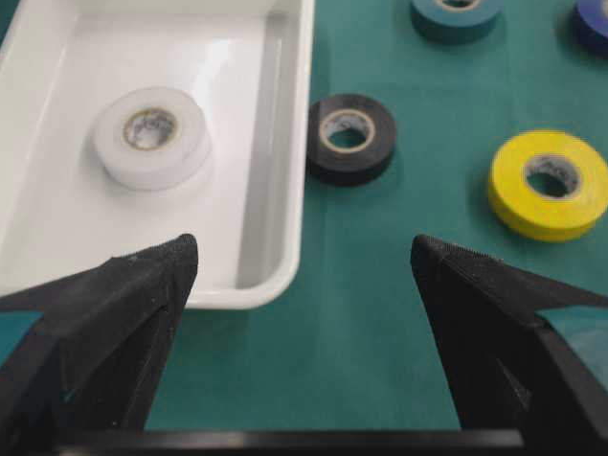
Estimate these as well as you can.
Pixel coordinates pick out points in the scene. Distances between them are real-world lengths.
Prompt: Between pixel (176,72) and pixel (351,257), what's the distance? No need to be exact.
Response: 0.21 m

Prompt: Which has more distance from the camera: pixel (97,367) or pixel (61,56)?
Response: pixel (61,56)

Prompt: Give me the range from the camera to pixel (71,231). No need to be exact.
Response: 0.40 m

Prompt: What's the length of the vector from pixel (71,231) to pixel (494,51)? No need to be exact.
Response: 0.34 m

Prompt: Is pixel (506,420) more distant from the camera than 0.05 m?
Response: yes

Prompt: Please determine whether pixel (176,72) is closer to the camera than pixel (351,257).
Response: no

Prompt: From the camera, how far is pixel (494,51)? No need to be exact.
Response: 0.47 m

